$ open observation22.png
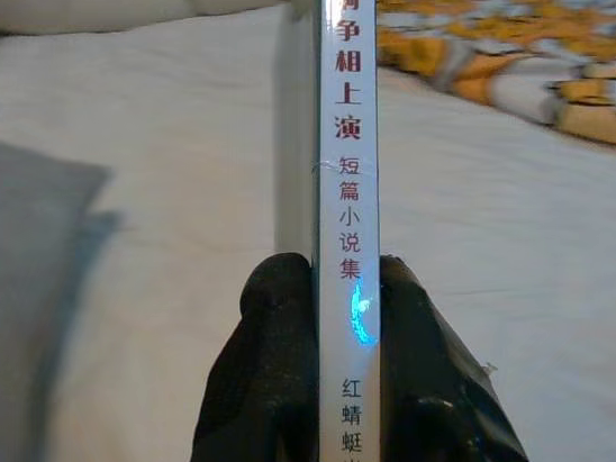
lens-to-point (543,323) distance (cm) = 37.5
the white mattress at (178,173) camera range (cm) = 54.0
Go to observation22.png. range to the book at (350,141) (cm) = 8.0
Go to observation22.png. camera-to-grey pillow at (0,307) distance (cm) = 24.9
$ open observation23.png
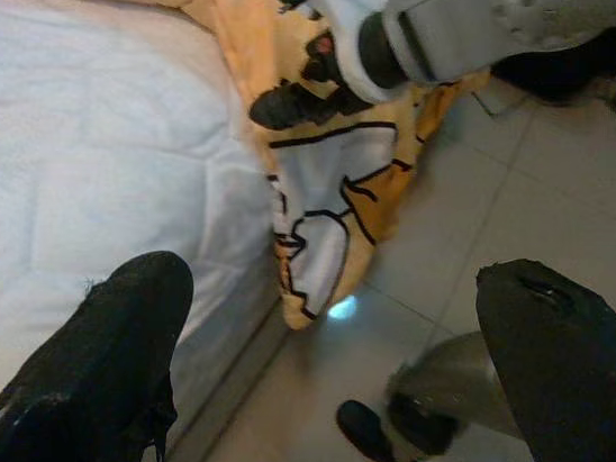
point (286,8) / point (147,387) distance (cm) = 25.7
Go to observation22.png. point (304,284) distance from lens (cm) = 8.2
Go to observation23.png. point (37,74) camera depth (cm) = 37.7
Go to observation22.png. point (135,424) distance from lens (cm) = 29.0
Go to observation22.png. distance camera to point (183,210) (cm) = 48.2
